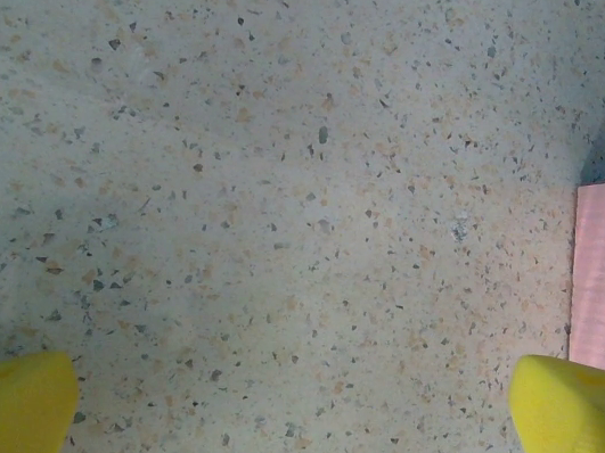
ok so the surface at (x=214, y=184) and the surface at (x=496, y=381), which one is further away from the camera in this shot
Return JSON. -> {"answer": "surface at (x=496, y=381)"}
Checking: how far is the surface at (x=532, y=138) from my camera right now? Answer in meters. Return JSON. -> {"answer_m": 0.183}
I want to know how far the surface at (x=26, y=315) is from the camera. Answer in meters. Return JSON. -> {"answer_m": 0.102}
